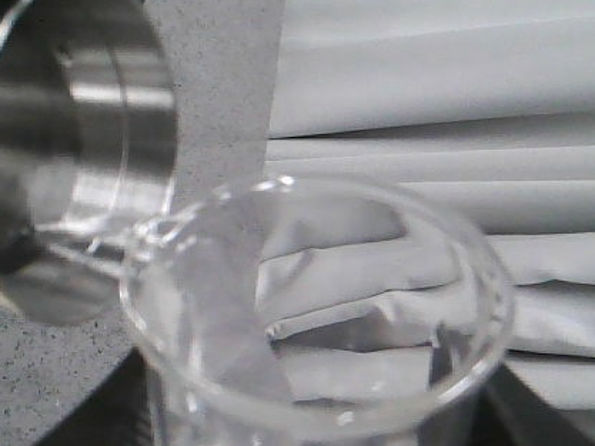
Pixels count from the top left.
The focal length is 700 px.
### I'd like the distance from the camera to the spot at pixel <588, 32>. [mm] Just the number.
587

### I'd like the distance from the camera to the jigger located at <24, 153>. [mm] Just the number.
105

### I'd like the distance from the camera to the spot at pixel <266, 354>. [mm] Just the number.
139

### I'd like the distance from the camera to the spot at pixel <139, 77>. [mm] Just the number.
114

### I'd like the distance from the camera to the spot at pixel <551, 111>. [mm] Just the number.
602

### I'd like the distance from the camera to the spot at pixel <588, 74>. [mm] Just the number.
579

